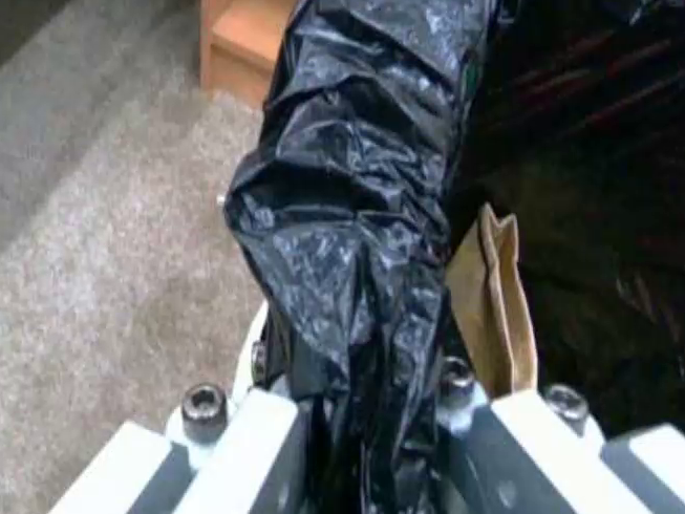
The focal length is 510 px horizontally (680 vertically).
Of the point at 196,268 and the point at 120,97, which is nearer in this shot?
the point at 196,268

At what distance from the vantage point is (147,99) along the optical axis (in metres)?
0.62

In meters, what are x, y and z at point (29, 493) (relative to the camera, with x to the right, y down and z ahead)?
(-0.243, 0.138, 0.377)

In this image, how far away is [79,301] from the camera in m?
0.47

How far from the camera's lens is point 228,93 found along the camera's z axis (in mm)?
658

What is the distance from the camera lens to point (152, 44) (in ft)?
2.24

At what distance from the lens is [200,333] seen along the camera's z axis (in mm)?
481

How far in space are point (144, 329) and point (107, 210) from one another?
124mm

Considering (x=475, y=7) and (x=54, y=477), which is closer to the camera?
(x=475, y=7)

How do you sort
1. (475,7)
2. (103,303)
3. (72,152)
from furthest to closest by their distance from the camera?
(72,152) > (103,303) > (475,7)

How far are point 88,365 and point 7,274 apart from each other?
0.378 ft

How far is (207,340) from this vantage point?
479 millimetres

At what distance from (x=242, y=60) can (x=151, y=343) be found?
29.5cm

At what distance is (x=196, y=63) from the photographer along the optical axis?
0.68m

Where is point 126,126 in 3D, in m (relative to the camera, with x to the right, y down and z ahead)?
(-0.260, -0.118, 0.594)

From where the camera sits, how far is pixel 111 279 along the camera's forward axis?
488mm

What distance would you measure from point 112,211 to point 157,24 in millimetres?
277
